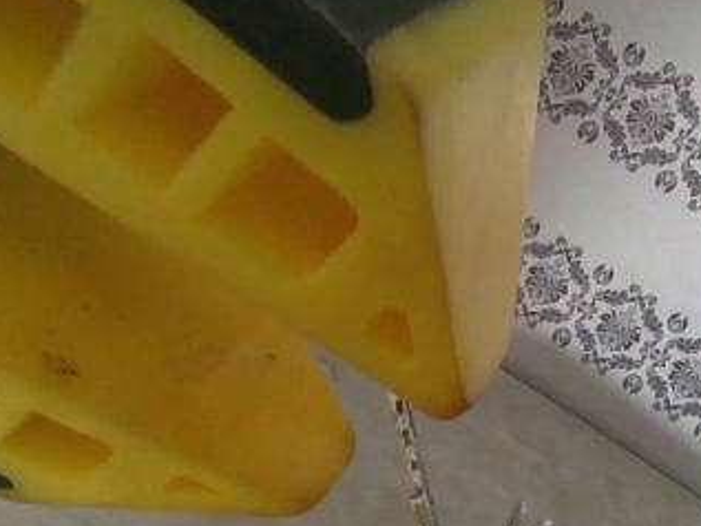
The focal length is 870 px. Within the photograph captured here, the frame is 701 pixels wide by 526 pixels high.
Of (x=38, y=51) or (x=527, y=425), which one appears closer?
(x=38, y=51)

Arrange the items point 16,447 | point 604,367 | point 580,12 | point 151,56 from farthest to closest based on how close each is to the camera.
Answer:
point 604,367, point 580,12, point 16,447, point 151,56

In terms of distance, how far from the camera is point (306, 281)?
0.226ft

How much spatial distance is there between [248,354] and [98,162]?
0.144ft

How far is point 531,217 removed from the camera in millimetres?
594

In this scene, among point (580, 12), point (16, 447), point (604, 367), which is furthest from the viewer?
point (604, 367)

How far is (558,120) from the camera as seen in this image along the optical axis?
0.569 m

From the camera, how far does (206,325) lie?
0.103 m

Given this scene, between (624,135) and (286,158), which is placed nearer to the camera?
(286,158)

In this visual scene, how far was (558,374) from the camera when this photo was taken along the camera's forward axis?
24.27 inches

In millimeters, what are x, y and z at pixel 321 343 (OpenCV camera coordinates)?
(-2, 7, 74)

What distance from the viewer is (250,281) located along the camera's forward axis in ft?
0.230

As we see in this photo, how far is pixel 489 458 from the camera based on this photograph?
52.9 centimetres

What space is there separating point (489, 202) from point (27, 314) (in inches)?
1.90

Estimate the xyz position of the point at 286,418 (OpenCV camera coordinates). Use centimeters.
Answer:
(-0.7, 1.8, 10.2)

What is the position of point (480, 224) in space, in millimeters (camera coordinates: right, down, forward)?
(11, -3, 71)

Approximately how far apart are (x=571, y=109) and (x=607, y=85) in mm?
27

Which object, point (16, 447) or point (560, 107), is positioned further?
point (560, 107)

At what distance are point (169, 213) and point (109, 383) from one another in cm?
3.1

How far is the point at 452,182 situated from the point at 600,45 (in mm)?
520

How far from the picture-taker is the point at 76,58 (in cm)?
5.9

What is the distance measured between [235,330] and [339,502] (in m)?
0.366

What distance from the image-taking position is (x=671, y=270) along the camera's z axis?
56.1 cm
